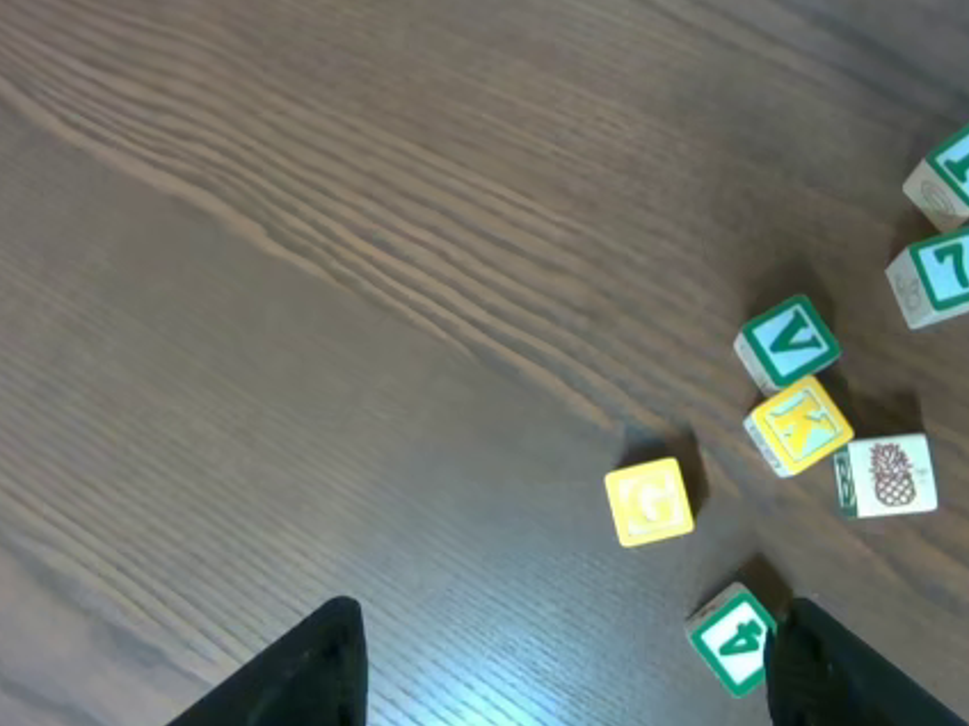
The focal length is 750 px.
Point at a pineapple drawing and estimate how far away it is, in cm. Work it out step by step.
Location: (892, 480)
Edge pixels: (886, 443), (898, 505)
Apparent span = √((898 - 886)² + (505 - 443)²) = 63 px
Actual span ≈ 2.4 cm
Distance = focal length × actual span / apparent span = 750 × 2.4 / 63 = 28.6 cm
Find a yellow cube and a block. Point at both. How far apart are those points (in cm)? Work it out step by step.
Yellow cube: at (643, 489), depth ≈ 29.8 cm
Block: at (787, 345), depth ≈ 29.9 cm
Difference in the image plane ≈ 8.2 cm
Depth difference = 29.9 - 29.8 = 0.1 cm
Straight-line distance = √(difference in the image plane² + depth difference²) = √(8.2² + 0.1²) = 8.2 cm
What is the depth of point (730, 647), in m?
0.28
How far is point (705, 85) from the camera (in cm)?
35.5
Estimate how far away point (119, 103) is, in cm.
39.5
